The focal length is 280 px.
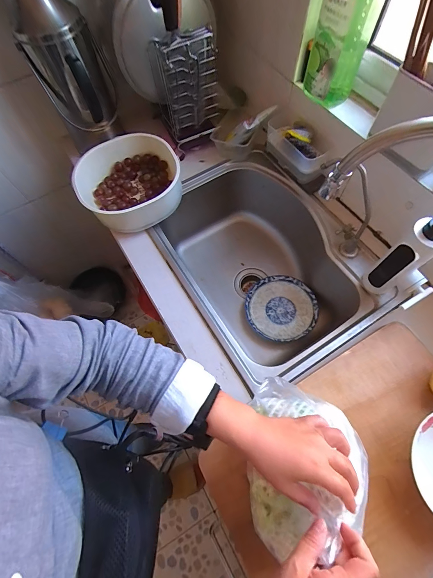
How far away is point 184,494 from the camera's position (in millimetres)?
1108

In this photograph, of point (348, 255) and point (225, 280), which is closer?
point (348, 255)

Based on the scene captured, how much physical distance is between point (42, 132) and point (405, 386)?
3.855 ft

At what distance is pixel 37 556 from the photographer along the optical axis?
219mm

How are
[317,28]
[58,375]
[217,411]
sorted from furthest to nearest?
[317,28], [217,411], [58,375]

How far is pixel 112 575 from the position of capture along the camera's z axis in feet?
0.96

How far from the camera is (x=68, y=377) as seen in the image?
281 millimetres

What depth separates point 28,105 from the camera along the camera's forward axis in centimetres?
79.0

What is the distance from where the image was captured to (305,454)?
0.30 metres

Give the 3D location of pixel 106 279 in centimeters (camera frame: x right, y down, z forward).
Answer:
(-56.1, -4.7, 142.3)

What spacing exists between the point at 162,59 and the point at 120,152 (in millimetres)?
238

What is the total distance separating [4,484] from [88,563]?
6.99 inches

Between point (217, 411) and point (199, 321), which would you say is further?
point (199, 321)

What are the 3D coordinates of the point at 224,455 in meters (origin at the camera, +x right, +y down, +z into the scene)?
(0.015, 0.288, 0.482)

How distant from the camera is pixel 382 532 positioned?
435 mm

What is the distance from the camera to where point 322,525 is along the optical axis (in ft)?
0.99

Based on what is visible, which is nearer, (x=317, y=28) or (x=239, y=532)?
(x=239, y=532)

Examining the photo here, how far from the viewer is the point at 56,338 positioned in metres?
0.27

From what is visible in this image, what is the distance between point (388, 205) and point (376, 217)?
0.120ft

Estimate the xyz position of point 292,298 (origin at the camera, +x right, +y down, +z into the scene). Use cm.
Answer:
(22.2, 2.7, 81.4)

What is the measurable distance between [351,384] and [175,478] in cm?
94.2

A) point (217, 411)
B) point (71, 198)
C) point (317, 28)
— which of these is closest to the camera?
point (217, 411)

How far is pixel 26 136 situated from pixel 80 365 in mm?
930
